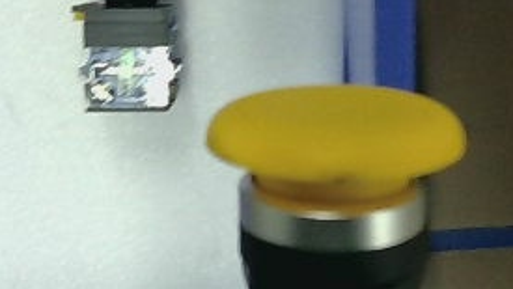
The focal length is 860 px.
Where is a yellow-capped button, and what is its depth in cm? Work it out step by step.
Position in the image: (327, 146)
Endpoints: (209, 146), (465, 146)
Size in pixels = 465 − 209 = 256 px
Real size ≈ 4.1 cm
Distance from the camera = focal length × real size ÷ size in pixels = 860 × 4.1 ÷ 256 = 13.8 cm
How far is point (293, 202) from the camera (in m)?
0.130
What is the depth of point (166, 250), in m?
0.367
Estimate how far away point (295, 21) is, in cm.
35.5
